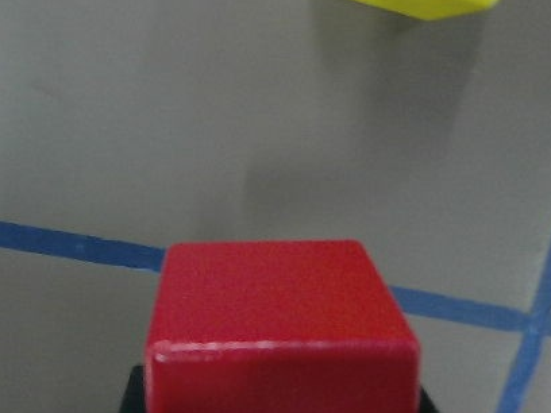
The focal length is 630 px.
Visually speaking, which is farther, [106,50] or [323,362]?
[106,50]

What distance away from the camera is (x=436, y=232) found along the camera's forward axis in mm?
252

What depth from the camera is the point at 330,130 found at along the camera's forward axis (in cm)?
23.7

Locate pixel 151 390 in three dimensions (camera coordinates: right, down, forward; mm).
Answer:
(-22, 33, 113)

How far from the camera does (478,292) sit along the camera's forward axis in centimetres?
26.1

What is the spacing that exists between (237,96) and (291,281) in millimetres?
109

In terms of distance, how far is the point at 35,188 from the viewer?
22.2 centimetres

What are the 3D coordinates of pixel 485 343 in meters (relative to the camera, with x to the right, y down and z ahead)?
(0.084, 0.055, 0.266)

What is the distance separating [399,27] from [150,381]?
0.170 metres

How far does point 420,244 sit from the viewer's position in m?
0.252

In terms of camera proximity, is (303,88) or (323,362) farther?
(303,88)

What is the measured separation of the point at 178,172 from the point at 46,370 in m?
0.092

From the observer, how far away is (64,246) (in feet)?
0.748

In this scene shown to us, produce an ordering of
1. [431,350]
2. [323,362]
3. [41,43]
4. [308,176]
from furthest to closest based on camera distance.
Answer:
[431,350]
[308,176]
[41,43]
[323,362]

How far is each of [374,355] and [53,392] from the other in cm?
16.7

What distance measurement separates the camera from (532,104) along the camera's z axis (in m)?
0.249

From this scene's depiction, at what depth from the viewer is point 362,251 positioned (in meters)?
0.151

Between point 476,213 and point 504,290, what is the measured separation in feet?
0.113

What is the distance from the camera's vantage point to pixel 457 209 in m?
0.252

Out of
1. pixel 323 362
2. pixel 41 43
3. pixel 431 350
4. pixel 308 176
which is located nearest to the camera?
pixel 323 362

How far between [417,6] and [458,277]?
0.108 m

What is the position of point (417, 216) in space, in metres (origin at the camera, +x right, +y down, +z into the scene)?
(0.055, 0.004, 0.250)

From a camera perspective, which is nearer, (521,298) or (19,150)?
(19,150)
